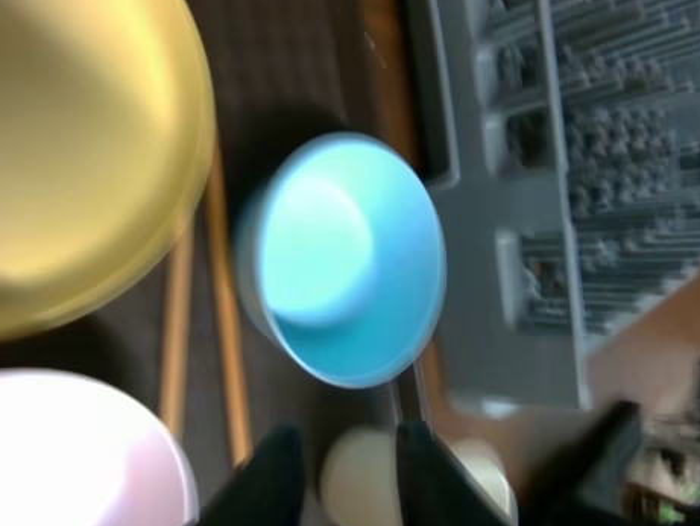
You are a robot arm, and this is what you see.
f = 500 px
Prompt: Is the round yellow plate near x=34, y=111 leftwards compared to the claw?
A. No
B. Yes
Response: B

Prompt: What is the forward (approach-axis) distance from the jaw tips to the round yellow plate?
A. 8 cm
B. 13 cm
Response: B

